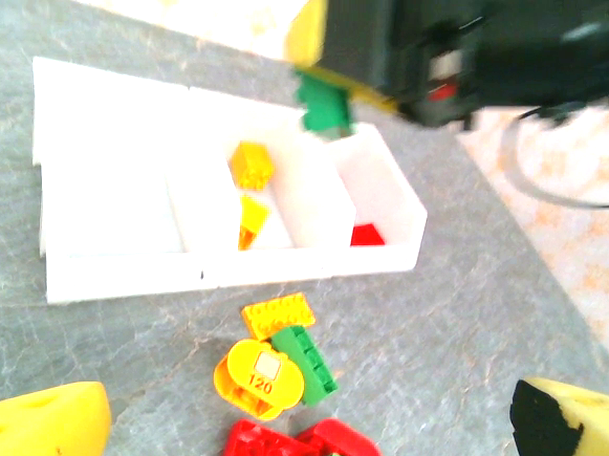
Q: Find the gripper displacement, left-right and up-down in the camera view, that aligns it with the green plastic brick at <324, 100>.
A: 9 mm right, then 46 mm up
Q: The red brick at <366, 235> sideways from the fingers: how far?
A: 67 mm right
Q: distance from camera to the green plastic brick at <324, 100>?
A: 228 mm
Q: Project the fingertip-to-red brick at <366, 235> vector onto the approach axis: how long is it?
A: 365 mm
